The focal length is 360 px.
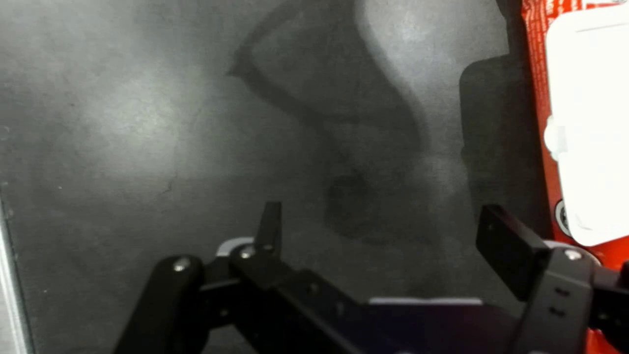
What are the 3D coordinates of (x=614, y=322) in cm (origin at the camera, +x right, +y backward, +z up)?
(9.3, -11.2, -4.5)

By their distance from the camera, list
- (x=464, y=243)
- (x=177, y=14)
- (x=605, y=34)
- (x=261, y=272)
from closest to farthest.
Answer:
1. (x=261, y=272)
2. (x=605, y=34)
3. (x=177, y=14)
4. (x=464, y=243)

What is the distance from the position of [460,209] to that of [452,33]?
0.361 feet

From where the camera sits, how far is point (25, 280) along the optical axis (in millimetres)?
245

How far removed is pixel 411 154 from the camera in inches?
9.08

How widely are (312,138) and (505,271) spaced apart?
5.23 inches

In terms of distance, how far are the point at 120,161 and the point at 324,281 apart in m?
0.19

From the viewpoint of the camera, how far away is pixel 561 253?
0.380 ft

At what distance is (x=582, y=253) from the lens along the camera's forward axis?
0.383 ft

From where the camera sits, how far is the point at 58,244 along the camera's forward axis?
0.24 m

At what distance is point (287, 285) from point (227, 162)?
0.15 metres

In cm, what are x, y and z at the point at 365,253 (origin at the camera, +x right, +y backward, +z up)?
(3.4, -24.1, -5.1)

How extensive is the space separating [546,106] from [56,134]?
298mm

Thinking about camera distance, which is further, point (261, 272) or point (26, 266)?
point (26, 266)

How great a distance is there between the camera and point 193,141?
0.755ft

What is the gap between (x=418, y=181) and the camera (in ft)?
0.77

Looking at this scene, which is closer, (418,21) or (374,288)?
(418,21)

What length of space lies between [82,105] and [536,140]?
28.7 cm

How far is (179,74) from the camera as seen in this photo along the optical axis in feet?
0.73

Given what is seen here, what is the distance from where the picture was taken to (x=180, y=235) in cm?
24.0

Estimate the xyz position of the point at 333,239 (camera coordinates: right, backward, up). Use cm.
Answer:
(1.2, -24.0, -4.2)

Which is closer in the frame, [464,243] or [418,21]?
[418,21]

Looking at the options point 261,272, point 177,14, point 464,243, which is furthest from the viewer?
point 464,243
